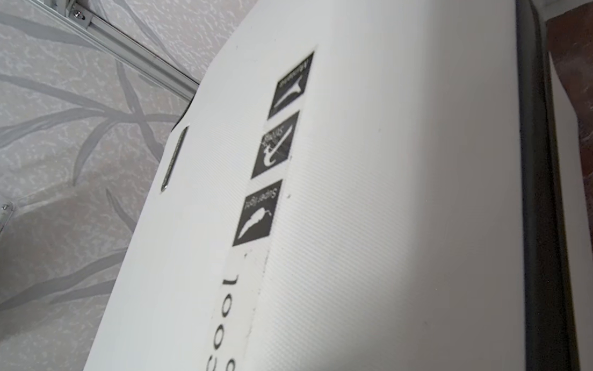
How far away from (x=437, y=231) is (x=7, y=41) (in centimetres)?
77.7

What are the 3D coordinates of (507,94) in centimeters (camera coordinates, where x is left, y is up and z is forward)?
(-8.1, 3.2, 13.6)

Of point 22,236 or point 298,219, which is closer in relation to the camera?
point 298,219

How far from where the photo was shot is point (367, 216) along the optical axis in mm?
102

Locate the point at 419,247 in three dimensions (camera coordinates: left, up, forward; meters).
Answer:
(-0.034, -0.016, 0.096)

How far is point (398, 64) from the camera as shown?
4.81 inches

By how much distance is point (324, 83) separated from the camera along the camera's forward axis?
13.2cm

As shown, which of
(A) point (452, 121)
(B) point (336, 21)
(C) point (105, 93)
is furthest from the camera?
(C) point (105, 93)

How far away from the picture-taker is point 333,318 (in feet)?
0.302

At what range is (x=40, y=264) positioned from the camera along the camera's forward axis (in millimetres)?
644

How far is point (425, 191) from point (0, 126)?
29.14 inches

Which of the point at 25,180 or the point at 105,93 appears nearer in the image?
the point at 25,180

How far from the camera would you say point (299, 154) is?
123 millimetres

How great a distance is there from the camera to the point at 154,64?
0.748m

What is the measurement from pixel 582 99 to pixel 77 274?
0.751 m

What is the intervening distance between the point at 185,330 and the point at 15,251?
2.080 feet

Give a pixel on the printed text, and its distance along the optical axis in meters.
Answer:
(222,349), 0.113 meters

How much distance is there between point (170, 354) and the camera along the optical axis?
150 mm
